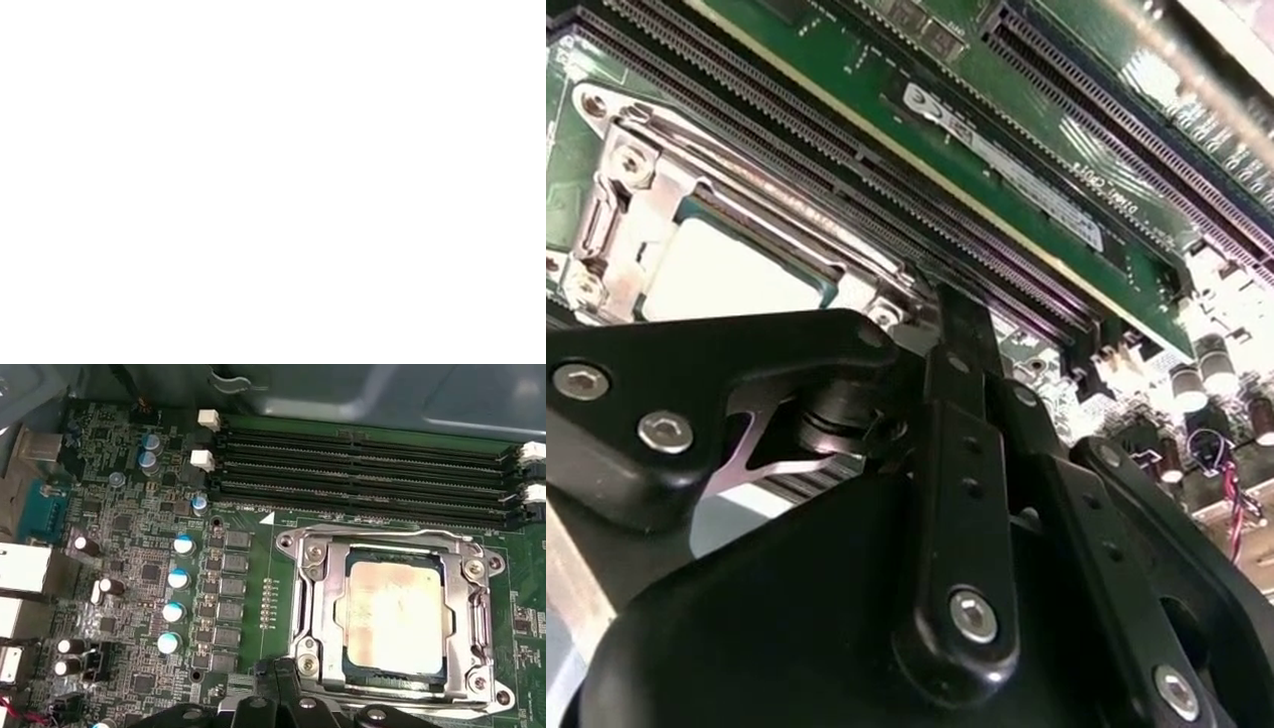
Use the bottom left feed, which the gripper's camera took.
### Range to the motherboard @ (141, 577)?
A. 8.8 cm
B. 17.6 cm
B

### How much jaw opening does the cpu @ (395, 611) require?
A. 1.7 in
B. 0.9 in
A

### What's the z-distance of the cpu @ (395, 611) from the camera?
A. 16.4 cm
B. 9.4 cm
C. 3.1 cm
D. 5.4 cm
A

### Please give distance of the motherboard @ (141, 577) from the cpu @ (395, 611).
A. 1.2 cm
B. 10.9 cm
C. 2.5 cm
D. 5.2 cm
B

